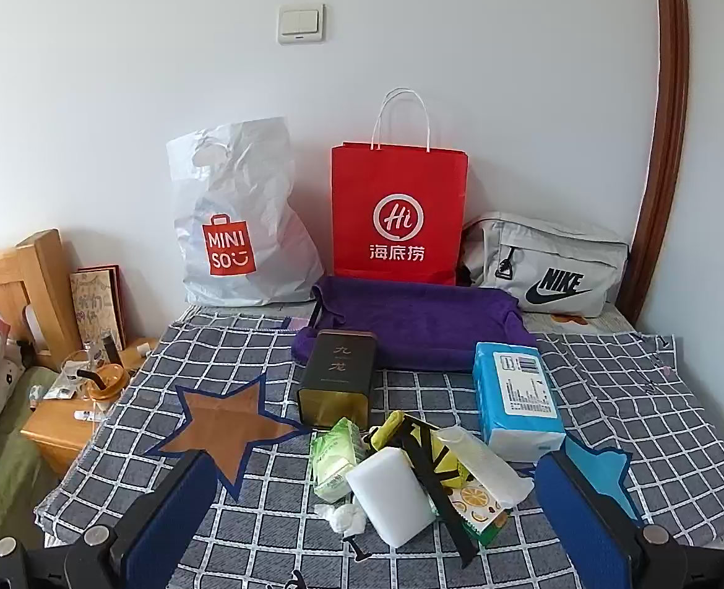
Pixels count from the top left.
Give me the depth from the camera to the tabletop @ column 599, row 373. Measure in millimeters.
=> 523mm.
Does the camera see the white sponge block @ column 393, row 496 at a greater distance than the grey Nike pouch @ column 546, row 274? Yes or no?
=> No.
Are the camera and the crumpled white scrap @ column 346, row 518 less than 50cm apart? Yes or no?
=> Yes.
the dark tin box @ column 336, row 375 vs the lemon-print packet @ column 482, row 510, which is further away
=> The dark tin box.
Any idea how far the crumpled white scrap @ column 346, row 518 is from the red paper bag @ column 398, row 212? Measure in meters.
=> 0.493m.
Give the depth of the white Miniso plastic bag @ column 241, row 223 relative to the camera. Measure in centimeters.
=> 56.5cm.
